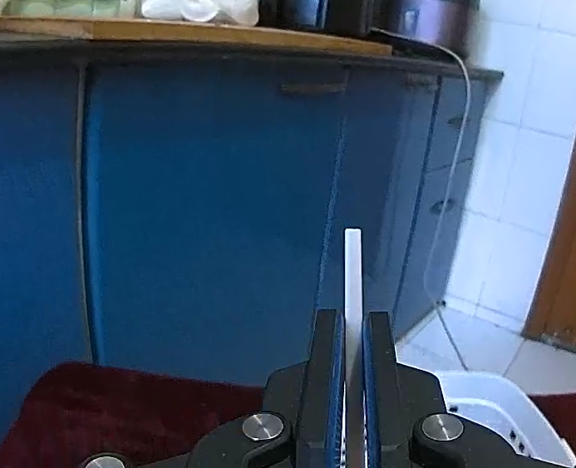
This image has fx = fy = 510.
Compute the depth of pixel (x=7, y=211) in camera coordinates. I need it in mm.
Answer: 437 mm
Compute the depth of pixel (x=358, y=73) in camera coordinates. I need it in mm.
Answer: 823 mm
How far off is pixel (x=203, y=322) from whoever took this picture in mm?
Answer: 721 mm
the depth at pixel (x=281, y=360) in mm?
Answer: 929 mm
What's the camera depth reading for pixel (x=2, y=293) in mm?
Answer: 455 mm
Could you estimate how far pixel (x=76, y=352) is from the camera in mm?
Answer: 554 mm
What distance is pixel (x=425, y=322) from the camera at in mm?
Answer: 1543 mm
